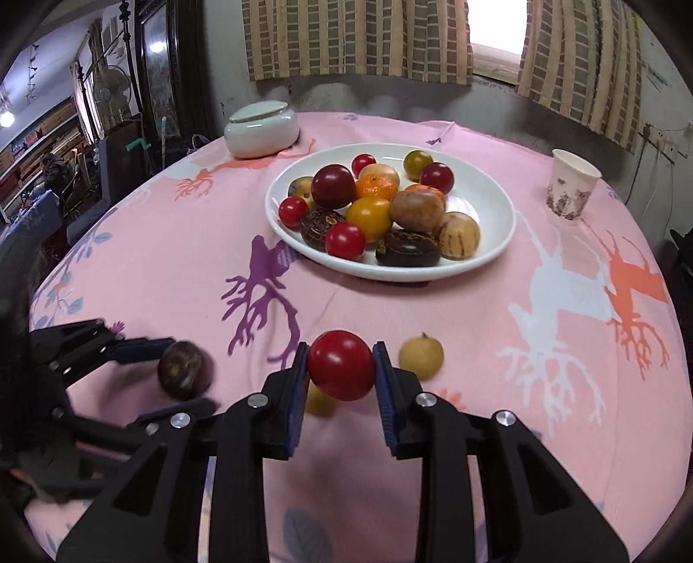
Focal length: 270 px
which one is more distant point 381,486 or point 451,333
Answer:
Point 451,333, by depth.
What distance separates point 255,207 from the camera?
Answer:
Depth: 0.294 m.
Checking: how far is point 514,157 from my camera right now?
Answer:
Roughly 0.362 m.
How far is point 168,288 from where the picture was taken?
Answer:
I'd estimate 0.218 m.
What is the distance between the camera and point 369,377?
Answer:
Maybe 0.103 m.
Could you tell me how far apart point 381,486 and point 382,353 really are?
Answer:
approx 0.082 m
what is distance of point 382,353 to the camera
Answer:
Approximately 0.107 m.
